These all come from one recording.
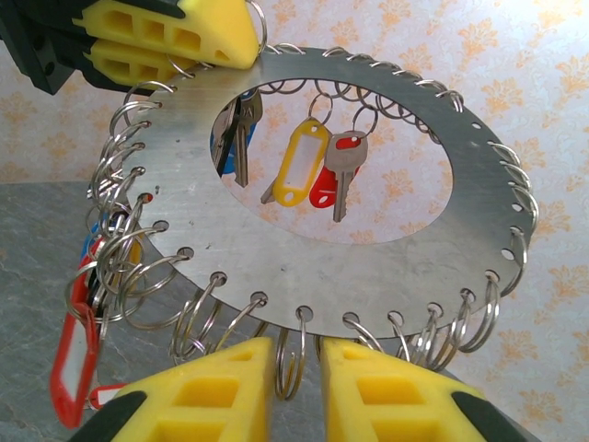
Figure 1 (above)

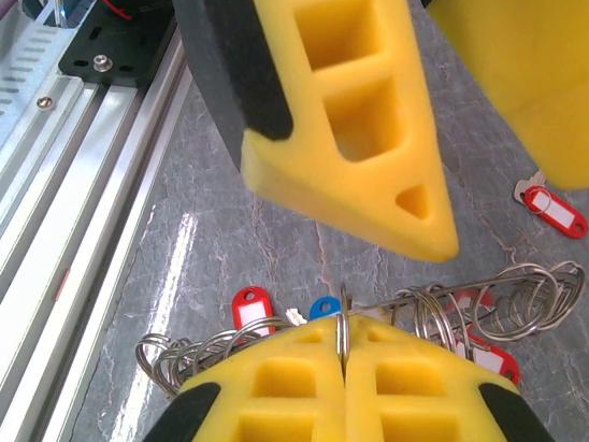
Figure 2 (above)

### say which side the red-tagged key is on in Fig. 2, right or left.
right

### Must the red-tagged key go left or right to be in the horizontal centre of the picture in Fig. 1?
right

